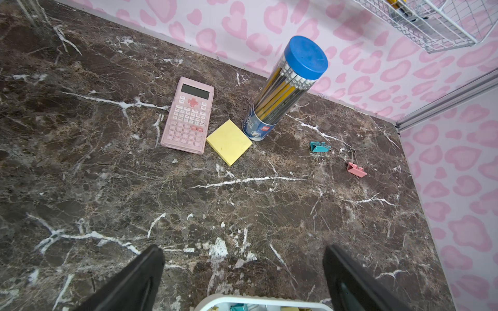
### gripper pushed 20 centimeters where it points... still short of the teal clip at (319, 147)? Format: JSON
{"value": true}

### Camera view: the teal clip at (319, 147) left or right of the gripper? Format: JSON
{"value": "right"}

